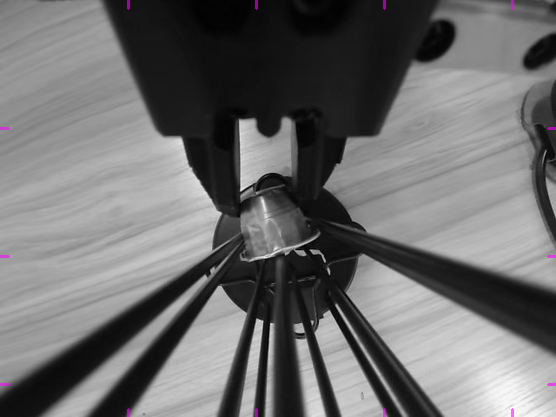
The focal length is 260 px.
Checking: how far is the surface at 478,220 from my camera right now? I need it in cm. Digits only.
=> 20.2
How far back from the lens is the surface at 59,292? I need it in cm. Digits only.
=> 20.3
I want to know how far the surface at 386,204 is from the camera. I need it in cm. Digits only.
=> 20.4
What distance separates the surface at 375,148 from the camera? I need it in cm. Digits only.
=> 20.6
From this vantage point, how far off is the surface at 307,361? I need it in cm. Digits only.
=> 19.5
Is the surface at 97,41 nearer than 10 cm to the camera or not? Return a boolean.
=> false
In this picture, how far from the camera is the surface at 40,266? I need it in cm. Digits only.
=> 20.4
